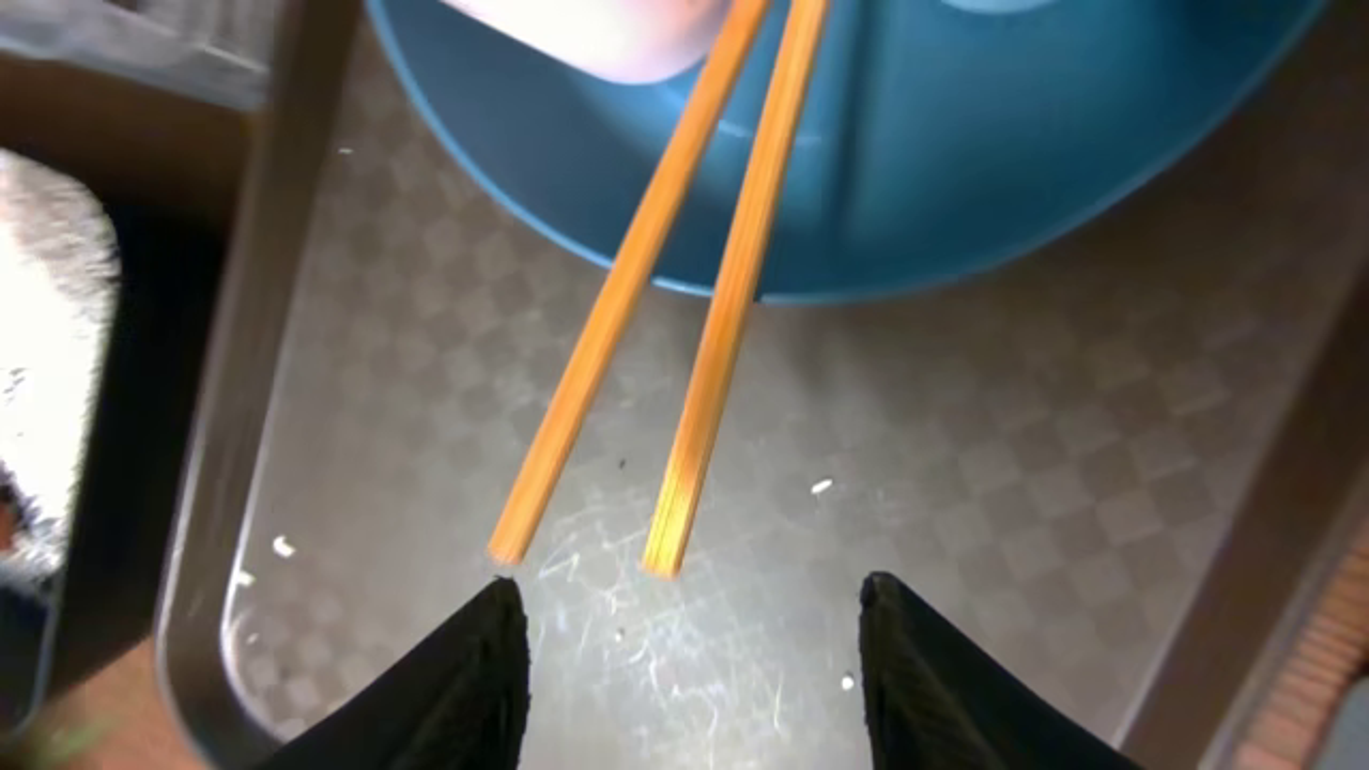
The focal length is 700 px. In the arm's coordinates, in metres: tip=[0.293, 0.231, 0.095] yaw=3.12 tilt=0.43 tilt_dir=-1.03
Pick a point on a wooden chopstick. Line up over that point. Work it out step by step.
Wooden chopstick: at (668, 189)
Where the gripper would land: (767, 483)
Error right in the image ≈ -0.015 m
Error up in the image ≈ 0.071 m
Image right, in the arm's axes = (cos(yaw), sin(yaw)) = (cos(3.12), sin(3.12)) = (-1.000, 0.022)
Image up, in the arm's axes = (-sin(yaw), cos(yaw)) = (-0.022, -1.000)
Move = error right × image right + error up × image up = -0.015 × (-1.000, 0.022) + 0.071 × (-0.022, -1.000) = (0.013, -0.071) m
New position = tip + move = (0.293, 0.231) + (0.013, -0.071) = (0.306, 0.160) m
Length of the move = √(0.013² + (-0.071)²) = 0.072 m
Already lined up (within 0.02 m)? 0.072 ≥ 0.02, so no
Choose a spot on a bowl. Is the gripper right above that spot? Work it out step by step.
Bowl: at (995, 118)
Where the gripper would land: (767, 483)
Error right in the image ≈ 0.053 m
Error up in the image ≈ 0.092 m
Image right, in the arm's axes = (cos(yaw), sin(yaw)) = (cos(3.12), sin(3.12)) = (-1.000, 0.022)
Image up, in the arm's axes = (-sin(yaw), cos(yaw)) = (-0.022, -1.000)
Move = error right × image right + error up × image up = 0.053 × (-1.000, 0.022) + 0.092 × (-0.022, -1.000) = (-0.055, -0.091) m
New position = tip + move = (0.293, 0.231) + (-0.055, -0.091) = (0.238, 0.140) m
Length of the move = √((-0.055)² + (-0.091)²) = 0.106 m
Lined up (within 0.02 m)? 0.106 ≥ 0.02, so no
